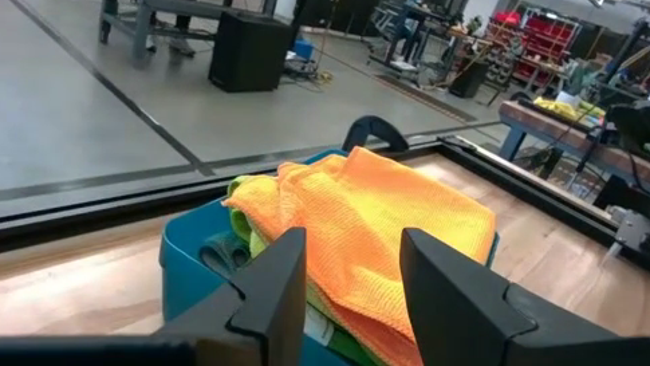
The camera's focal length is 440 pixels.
Q1. How far from the camera would you say the spot at (78, 32) is?
A1. The depth is 3.42 meters.

Q2. distance from camera to the spot at (137, 16)?
A2. It's roughly 3.17 meters from the lens.

Q3. distance camera the spot at (587, 278)
A3. Roughly 0.53 meters.

Q4. How much farther away does the spot at (394, 12) sit than the spot at (207, 118)?
A4. It's 2.31 meters farther away.

Q5. How long would a straight line from the spot at (62, 93) to the spot at (137, 16) be?
A5. Roughly 1.02 meters in a straight line.

Q6. the depth at the spot at (62, 93)?
A6. It's about 2.46 meters away.

Q7. Distance of the spot at (416, 178) from the lens?
A7. 0.37 meters from the camera.

